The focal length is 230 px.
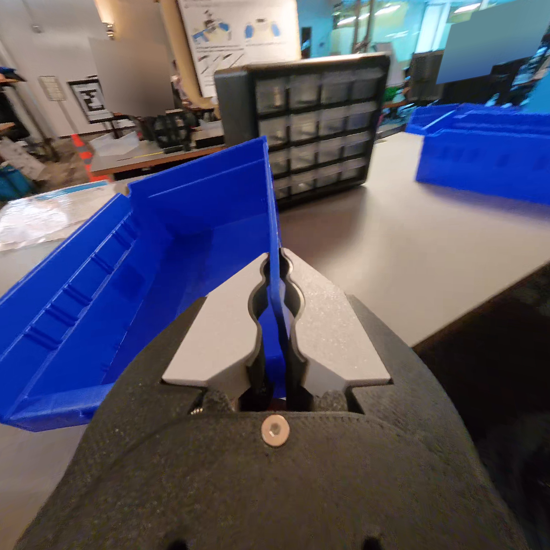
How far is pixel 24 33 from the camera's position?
4676mm

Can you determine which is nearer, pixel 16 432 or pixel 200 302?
pixel 200 302

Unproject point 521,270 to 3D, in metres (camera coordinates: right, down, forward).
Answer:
(0.312, -0.005, 0.292)

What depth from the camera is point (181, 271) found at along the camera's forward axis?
305 millimetres

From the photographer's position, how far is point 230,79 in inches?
13.62

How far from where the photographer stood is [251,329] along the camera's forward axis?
80 mm

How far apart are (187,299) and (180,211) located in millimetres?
159

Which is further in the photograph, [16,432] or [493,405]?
[493,405]

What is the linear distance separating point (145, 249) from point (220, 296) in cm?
27.1

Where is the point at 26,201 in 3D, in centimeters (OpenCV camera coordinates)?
(-62.5, -18.6, 58.0)

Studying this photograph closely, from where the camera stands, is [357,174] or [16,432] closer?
[16,432]

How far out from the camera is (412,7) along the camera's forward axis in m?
4.65

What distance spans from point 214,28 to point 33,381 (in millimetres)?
778

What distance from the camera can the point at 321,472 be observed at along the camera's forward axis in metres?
0.04

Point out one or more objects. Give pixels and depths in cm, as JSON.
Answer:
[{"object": "blue bin", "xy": [184, 267], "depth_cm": 31.0}, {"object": "grey table", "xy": [401, 253], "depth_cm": 33.6}]

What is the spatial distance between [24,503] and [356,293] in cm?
32.9

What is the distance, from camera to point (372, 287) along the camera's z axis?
289 millimetres

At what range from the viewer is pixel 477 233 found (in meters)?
0.36
